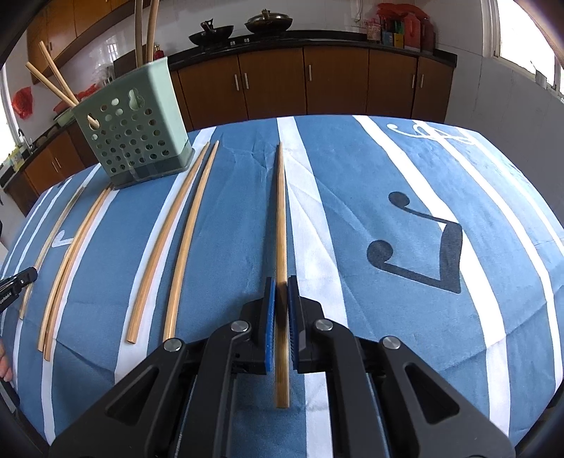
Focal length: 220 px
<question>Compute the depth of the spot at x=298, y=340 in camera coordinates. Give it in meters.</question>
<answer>0.074 m.</answer>
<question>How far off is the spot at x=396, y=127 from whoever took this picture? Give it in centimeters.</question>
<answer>29.8 cm.</answer>
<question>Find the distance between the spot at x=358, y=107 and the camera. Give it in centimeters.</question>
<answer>122.7 cm.</answer>
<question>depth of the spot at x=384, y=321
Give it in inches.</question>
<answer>4.5 in.</answer>
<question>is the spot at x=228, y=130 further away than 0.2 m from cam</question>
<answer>Yes.</answer>
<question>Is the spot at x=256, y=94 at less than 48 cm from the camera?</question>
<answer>No.</answer>
